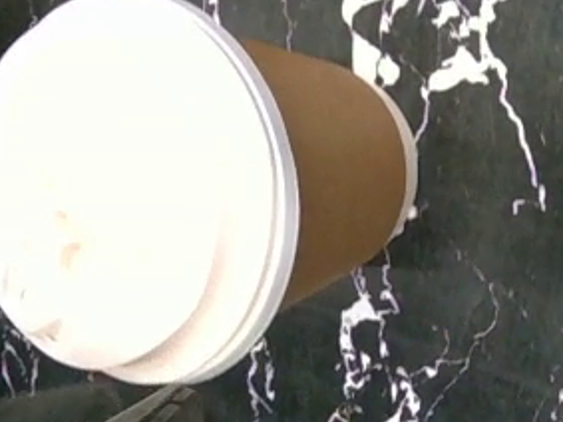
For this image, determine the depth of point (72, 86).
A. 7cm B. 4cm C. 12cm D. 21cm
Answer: D
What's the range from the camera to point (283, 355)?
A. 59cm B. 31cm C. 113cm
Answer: B
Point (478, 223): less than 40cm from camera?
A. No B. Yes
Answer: B
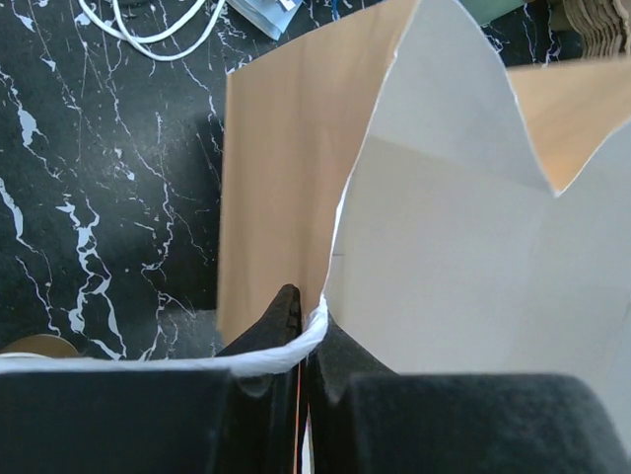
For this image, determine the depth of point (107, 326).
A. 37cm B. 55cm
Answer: A
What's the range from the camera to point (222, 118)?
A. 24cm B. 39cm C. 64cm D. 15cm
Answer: B
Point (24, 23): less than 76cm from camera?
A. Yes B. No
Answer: A
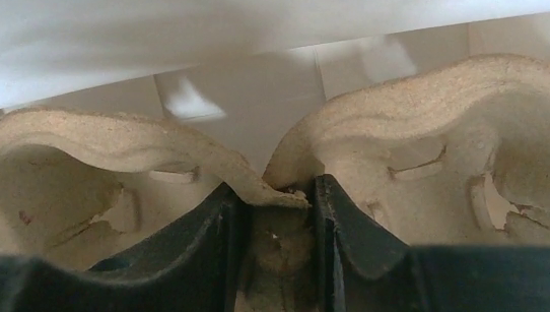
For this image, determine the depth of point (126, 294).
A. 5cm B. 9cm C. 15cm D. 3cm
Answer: A
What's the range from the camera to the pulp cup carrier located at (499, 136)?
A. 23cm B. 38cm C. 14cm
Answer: C
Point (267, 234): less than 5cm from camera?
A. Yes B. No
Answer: B
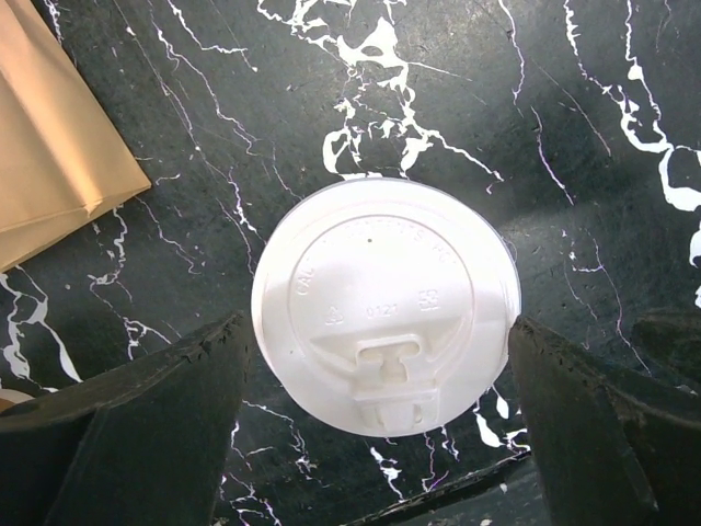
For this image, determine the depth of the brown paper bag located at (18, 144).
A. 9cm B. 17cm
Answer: B
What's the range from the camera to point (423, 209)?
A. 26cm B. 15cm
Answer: B
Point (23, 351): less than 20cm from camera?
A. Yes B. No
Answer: B
